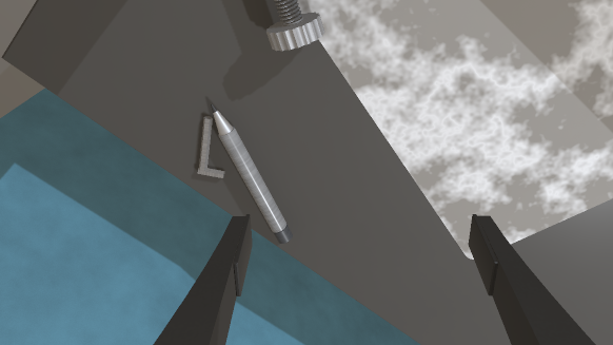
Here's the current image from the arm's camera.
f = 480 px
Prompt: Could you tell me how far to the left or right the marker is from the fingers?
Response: My estimate is 74 mm left.

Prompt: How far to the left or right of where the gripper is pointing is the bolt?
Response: 35 mm left to line up with the bolt.

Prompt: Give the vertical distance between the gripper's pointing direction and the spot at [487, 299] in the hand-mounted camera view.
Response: About 247 mm down.

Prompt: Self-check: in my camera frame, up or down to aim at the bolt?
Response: Looks like up.

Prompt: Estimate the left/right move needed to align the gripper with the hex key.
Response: Should be 111 mm left.

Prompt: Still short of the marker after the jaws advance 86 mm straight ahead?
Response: yes

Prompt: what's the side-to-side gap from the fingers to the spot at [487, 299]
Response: 137 mm right.

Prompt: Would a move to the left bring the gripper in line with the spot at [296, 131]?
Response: yes

